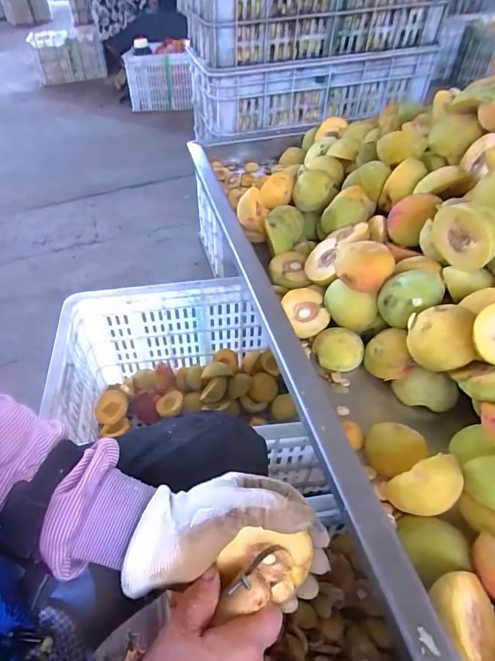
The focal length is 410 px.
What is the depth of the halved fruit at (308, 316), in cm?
49.1
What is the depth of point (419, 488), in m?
0.307
